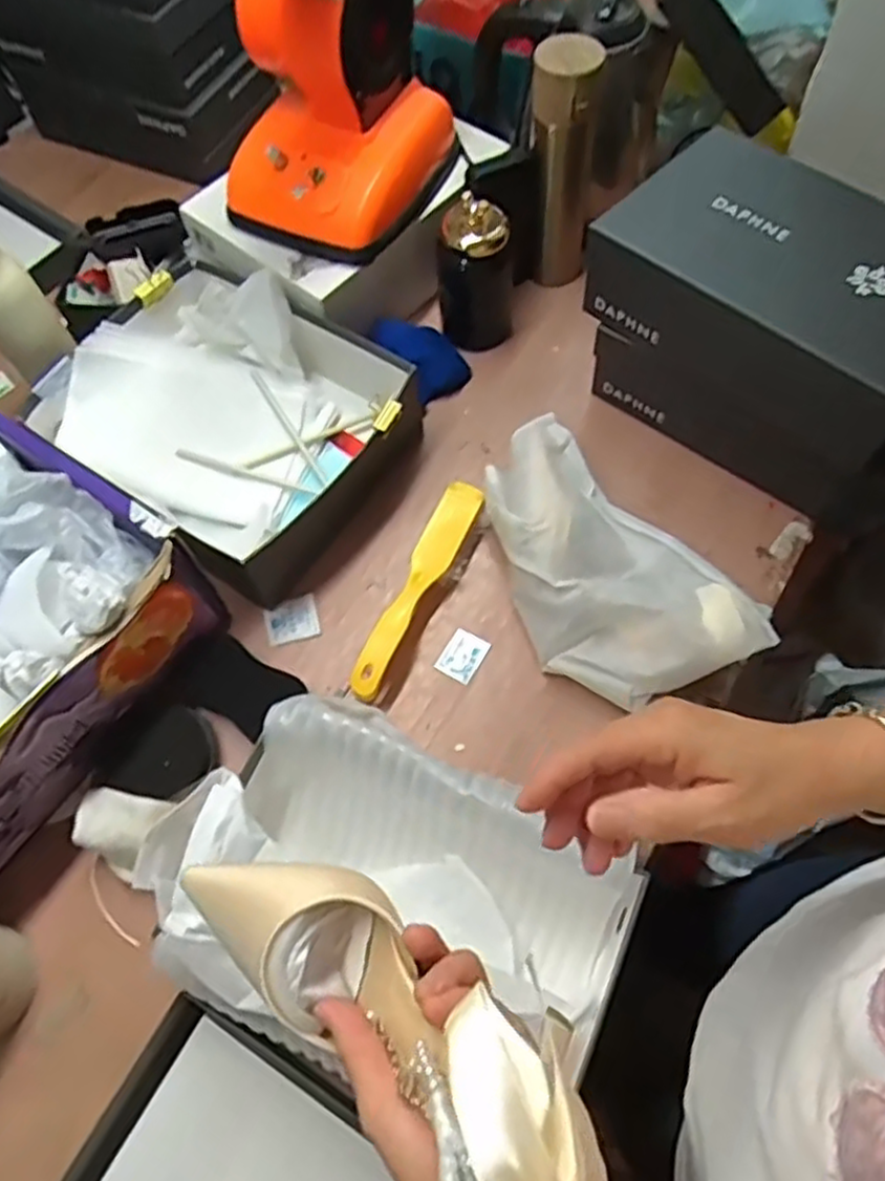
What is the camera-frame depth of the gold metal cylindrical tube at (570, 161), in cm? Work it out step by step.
Edges: (571, 33), (552, 286)
Real span across the line of sight ≈ 26.5 cm
Span in the image = √((571 - 552)² + (286 - 33)²) = 254 px
Focal length ≈ 760 px
Distance from the camera = focal length · real span / span in the image = 760 · 26.5 / 254 = 79.3 cm
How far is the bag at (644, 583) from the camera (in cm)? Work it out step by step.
Edges: (514, 432), (758, 653)
Real span across the line of sight ≈ 29.0 cm
Span in the image = √((758 - 514)² + (653 - 432)²) = 329 px
Distance from the camera = focal length · real span / span in the image = 760 · 29.0 / 329 = 67.0 cm
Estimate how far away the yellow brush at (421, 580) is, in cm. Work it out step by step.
Edges: (472, 485), (357, 699)
Real span across the line of sight ≈ 22.5 cm
Span in the image = √((472 - 357)² + (699 - 485)²) = 243 px
Distance from the camera = focal length · real span / span in the image = 760 · 22.5 / 243 = 70.4 cm
